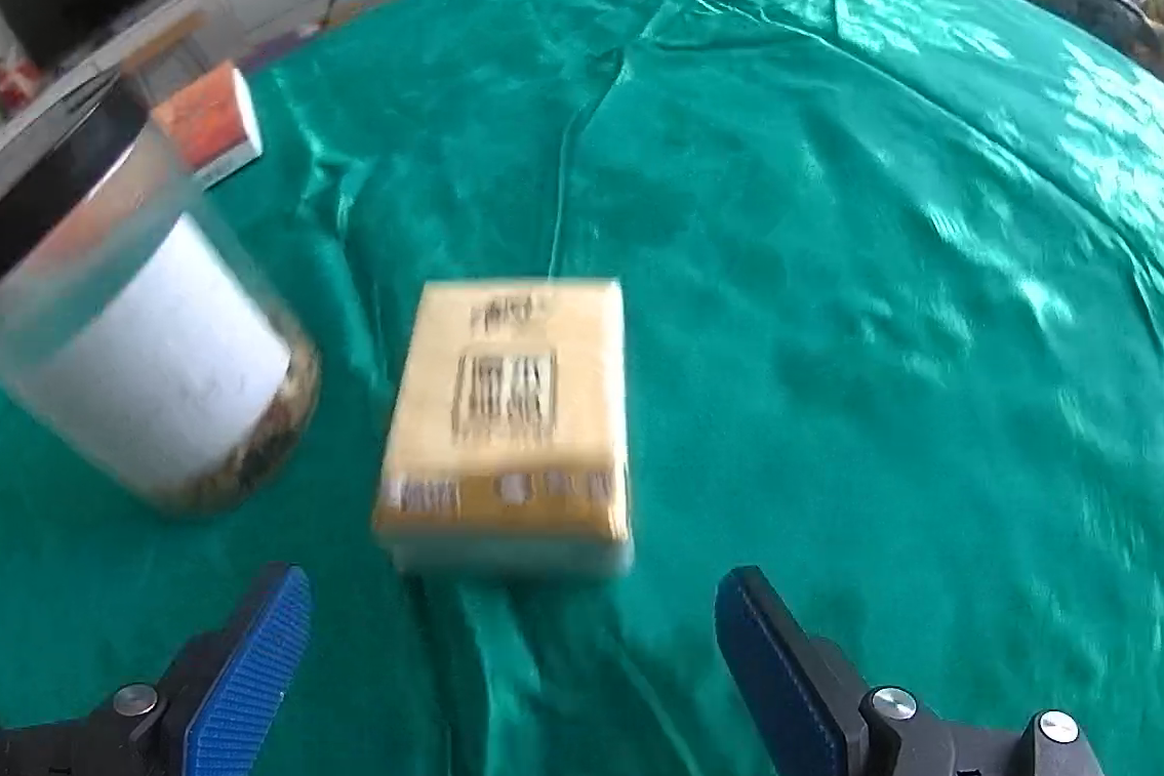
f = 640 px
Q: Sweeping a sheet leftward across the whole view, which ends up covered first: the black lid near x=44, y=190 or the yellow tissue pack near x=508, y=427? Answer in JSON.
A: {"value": "the yellow tissue pack"}
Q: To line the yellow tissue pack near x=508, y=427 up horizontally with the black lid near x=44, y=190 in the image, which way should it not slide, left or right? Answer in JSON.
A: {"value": "right"}
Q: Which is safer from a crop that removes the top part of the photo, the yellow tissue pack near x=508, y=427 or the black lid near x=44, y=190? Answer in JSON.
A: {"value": "the yellow tissue pack"}
